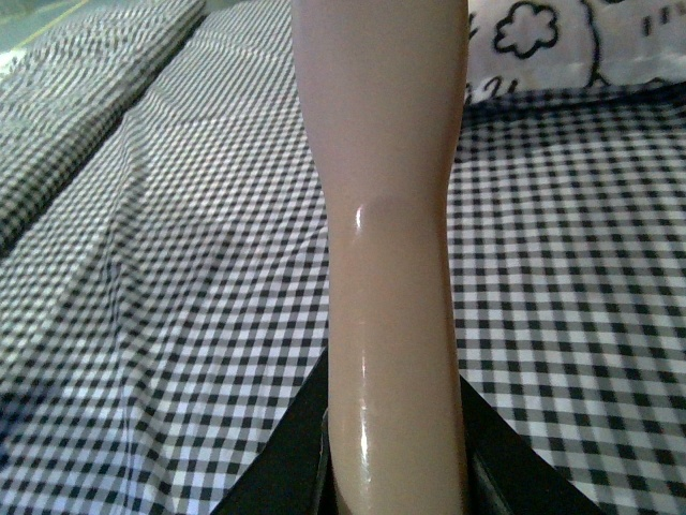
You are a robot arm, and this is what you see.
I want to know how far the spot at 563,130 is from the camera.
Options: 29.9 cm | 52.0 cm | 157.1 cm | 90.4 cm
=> 52.0 cm
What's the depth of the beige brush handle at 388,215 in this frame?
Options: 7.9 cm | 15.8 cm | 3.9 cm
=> 7.9 cm
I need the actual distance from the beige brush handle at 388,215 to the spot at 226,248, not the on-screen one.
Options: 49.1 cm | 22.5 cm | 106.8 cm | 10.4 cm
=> 49.1 cm
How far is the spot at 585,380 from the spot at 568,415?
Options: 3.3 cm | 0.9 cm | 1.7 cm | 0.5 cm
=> 3.3 cm
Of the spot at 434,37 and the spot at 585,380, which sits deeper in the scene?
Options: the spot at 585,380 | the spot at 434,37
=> the spot at 585,380
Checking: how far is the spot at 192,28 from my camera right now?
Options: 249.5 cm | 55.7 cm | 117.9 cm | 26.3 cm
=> 117.9 cm
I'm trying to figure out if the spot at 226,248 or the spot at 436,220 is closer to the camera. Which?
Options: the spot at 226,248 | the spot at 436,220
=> the spot at 436,220
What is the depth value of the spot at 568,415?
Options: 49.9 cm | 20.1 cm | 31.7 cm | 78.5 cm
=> 31.7 cm
